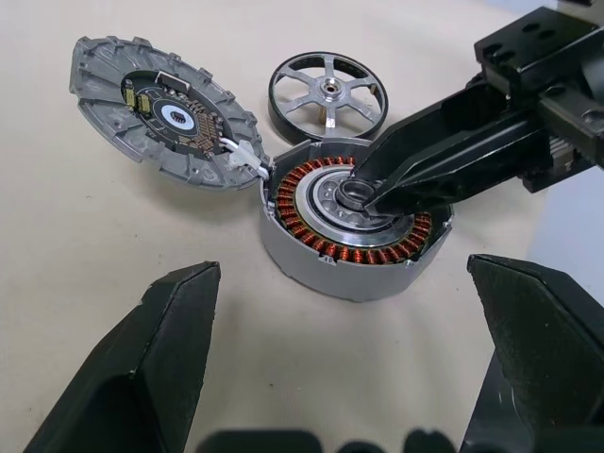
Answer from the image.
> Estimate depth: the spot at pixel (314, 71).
9.2 inches
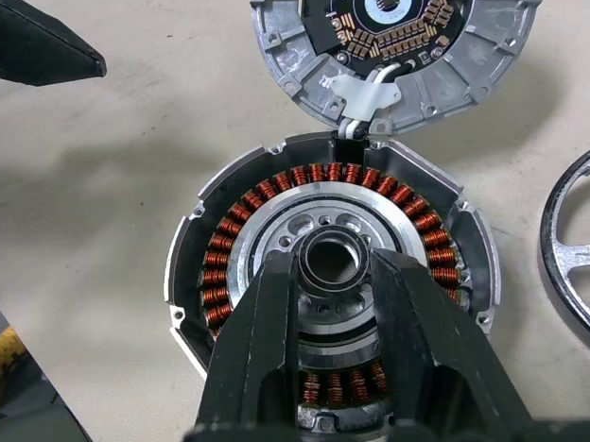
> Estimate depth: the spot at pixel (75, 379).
5.2 inches
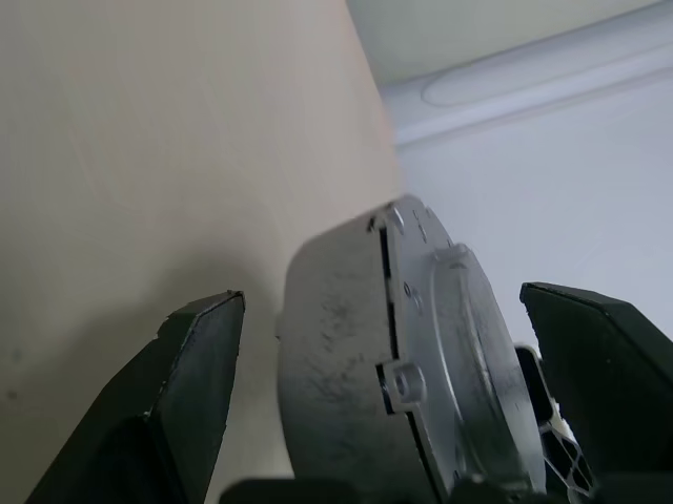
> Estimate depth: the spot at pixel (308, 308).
3.6 inches
